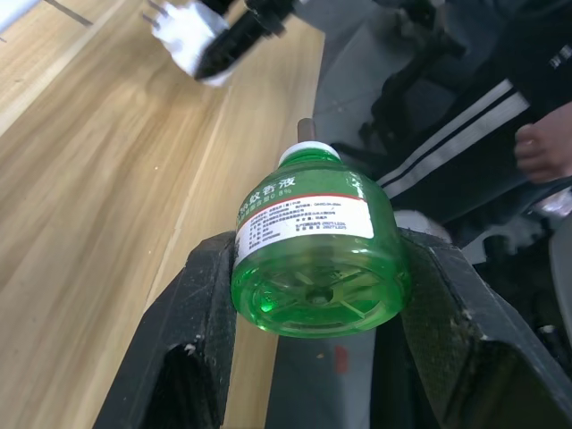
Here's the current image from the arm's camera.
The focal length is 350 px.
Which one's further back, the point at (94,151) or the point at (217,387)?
point at (94,151)
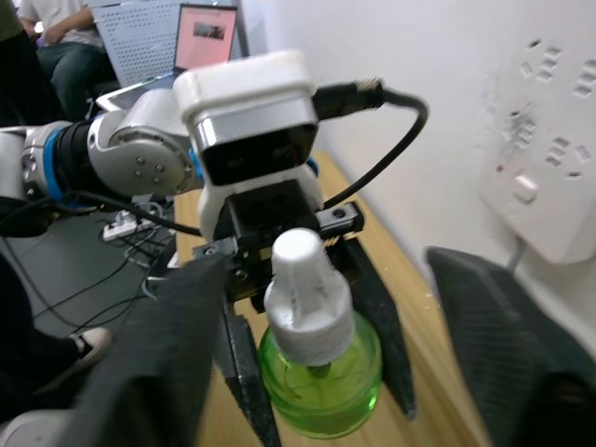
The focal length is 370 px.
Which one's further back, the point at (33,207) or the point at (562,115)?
point at (33,207)
